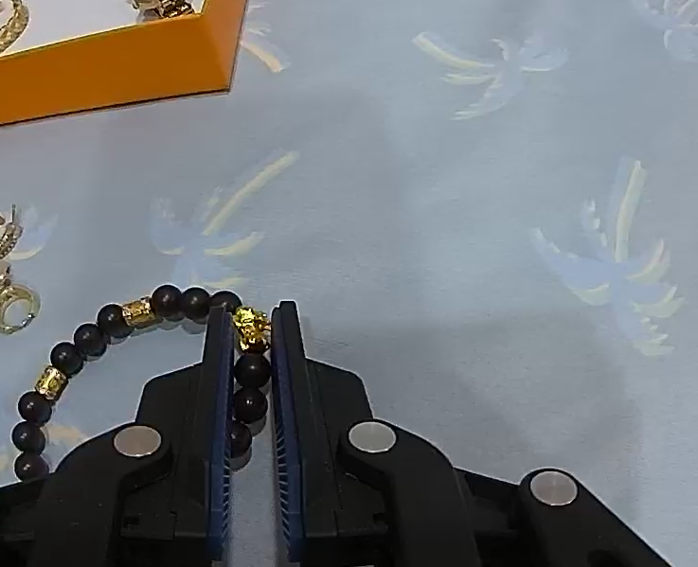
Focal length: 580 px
Which object has the greater depth, the spot at (612, 274) or the spot at (419, 466)?
1: the spot at (419, 466) 2: the spot at (612, 274)
2: the spot at (612, 274)
How far off is the spot at (183, 438) from whoever took this picture?
1: 8.5 centimeters 2: 4.9 centimeters
1: 8.5 centimeters
Does the spot at (464, 82) sit beyond the 9 centimeters mark from the camera?
1: Yes 2: No
1: Yes
How far does the spot at (648, 63) lie from the point of view of this shot?
1: 25.0 centimeters 2: 16.7 centimeters
2: 16.7 centimeters
What's the range from the camera to the spot at (313, 271)?
1: 8.4 centimeters 2: 14.8 centimeters
2: 14.8 centimeters
In this picture, how far from the camera is the spot at (357, 56)?
1: 18.7 centimeters 2: 29.8 centimeters 3: 47.4 centimeters
1: 18.7 centimeters
